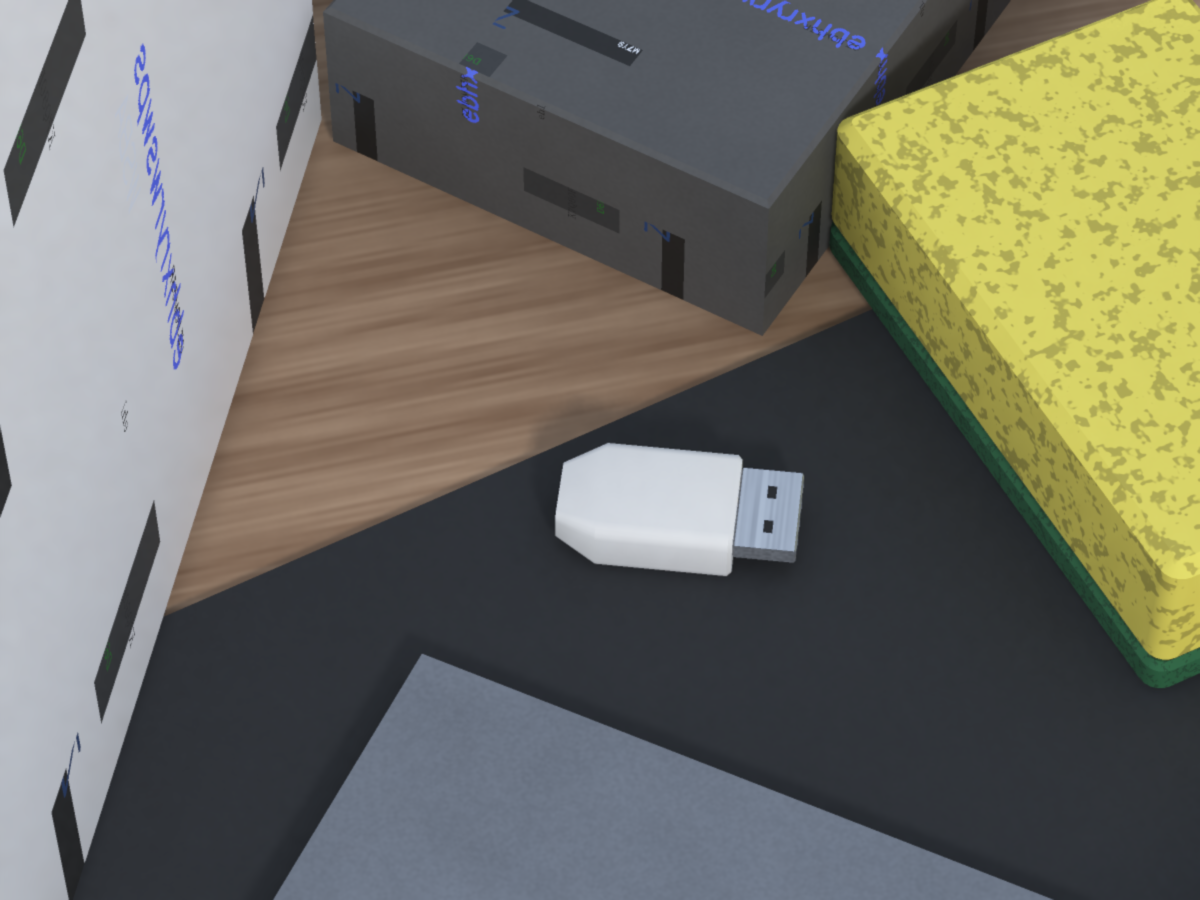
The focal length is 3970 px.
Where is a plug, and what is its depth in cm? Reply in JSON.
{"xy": [676, 509], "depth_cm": 56.3}
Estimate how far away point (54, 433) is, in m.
0.49
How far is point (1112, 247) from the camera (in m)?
0.57
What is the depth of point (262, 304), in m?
0.60
